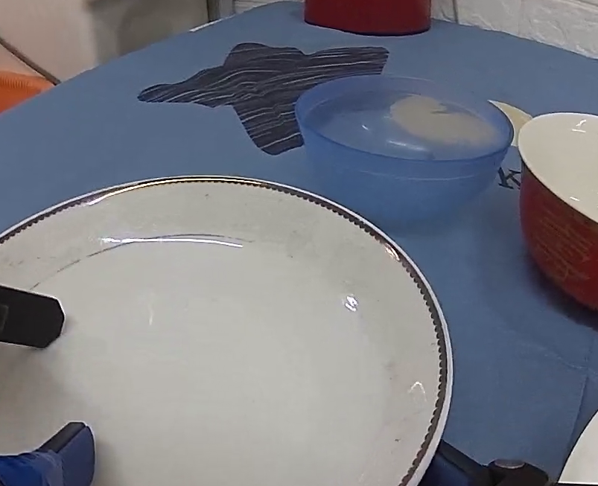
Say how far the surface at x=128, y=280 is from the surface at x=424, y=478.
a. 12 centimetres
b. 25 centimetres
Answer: a
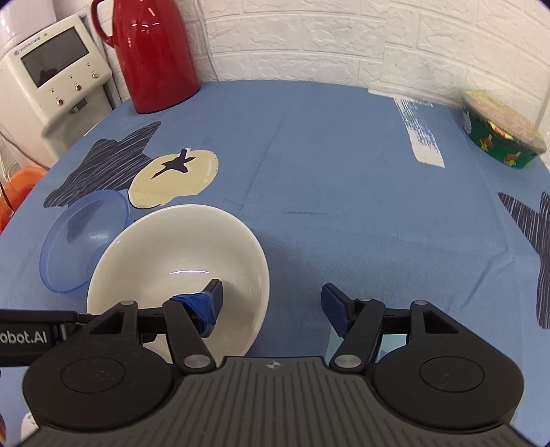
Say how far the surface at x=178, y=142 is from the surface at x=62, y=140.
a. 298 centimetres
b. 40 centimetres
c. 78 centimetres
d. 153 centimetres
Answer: b
